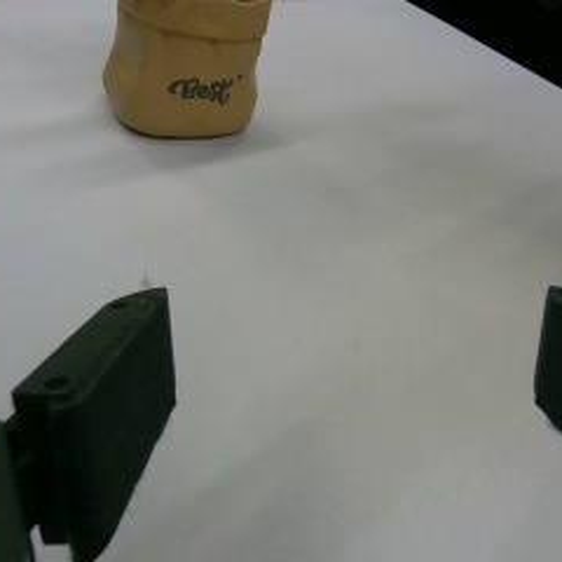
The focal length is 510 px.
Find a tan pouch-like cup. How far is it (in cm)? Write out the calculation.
Position in the image: (179, 80)
Edges: (104, 69), (254, 69)
Size in the image = 254 - 104 = 150 px
Actual size ~ 7.9 cm
Distance from the camera = focal length * actual size / size in the image = 510 * 7.9 / 150 = 26.9 cm
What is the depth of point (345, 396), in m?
0.190
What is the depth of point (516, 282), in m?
0.270
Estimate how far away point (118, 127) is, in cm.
27.8
